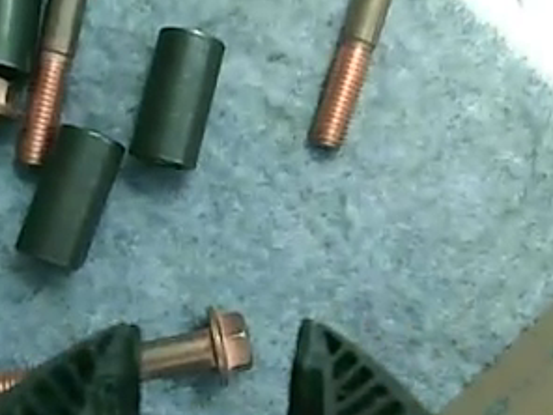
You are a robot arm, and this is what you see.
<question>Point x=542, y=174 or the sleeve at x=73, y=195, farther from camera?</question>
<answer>Point x=542, y=174, I'd say.</answer>
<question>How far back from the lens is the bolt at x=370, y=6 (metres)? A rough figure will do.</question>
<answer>The depth is 0.22m.</answer>
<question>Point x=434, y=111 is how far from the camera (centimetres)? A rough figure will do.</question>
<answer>Approximately 24cm.</answer>
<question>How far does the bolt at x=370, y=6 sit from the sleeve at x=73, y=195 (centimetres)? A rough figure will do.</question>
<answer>About 9cm apart.</answer>
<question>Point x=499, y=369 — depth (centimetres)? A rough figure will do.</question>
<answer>Point x=499, y=369 sits about 23cm away.</answer>
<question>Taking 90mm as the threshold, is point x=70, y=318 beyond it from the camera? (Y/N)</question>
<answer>Y</answer>
